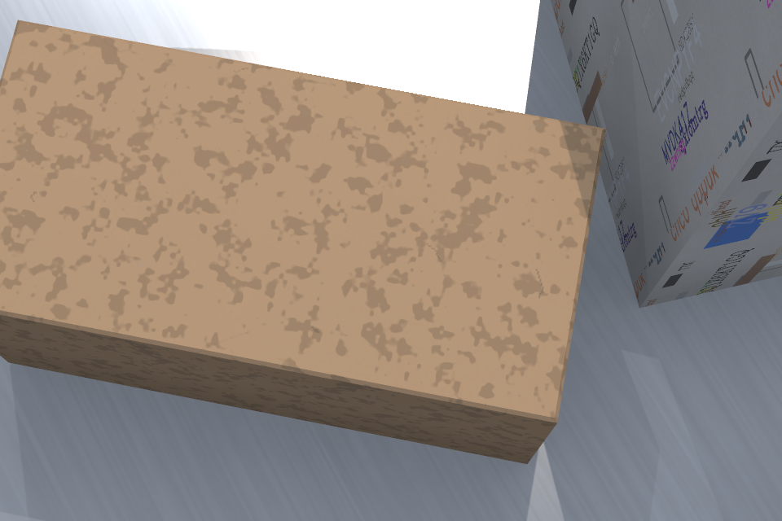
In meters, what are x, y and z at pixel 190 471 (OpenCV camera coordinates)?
(-0.049, 0.051, 0.350)

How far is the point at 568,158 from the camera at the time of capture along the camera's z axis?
1.004ft

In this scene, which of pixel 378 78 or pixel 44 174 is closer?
pixel 44 174

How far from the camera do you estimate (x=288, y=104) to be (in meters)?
0.309

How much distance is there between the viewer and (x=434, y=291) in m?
0.298

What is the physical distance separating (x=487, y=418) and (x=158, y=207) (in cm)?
8.2

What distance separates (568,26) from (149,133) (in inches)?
4.74

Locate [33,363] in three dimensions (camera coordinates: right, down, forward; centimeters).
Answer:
(-8.7, 2.5, 34.9)

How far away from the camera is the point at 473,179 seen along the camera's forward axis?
0.305m

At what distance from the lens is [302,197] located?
11.93 inches

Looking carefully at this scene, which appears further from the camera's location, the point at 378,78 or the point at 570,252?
the point at 378,78

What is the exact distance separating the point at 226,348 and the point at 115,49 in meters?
0.071

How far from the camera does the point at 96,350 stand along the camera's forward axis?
12.39 inches

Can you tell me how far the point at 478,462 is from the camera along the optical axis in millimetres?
351

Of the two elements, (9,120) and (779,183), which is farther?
(9,120)

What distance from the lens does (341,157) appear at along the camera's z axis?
0.306 m

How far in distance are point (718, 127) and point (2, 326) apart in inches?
6.11

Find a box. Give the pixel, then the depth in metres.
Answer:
(290,241), 0.300 metres
